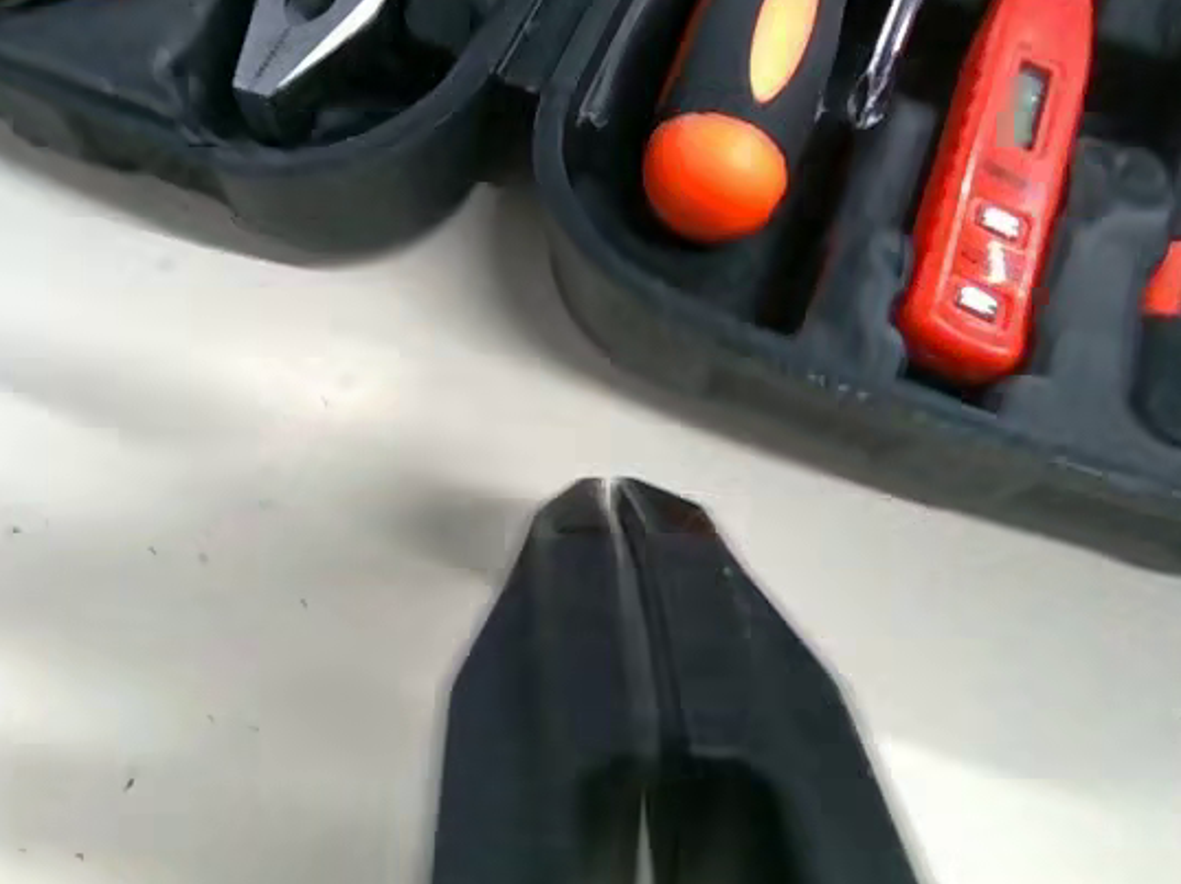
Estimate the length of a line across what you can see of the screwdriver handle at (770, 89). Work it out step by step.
True size ≈ 2.1 cm
Endpoints: (679, 53), (820, 109)
Size in pixels = √((820 - 679)² + (109 - 53)²) = 152 px
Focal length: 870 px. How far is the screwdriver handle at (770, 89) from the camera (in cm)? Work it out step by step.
Distance = focal length · true size / size in pixels = 870 · 2.1 / 152 = 12.0 cm
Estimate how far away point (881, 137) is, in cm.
12.4
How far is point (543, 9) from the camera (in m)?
0.118
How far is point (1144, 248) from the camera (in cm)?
11.5
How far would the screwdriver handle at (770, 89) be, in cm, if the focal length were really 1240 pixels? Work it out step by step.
Distance = focal length · true size / size in pixels = 1240 · 2.1 / 152 = 17.1 cm
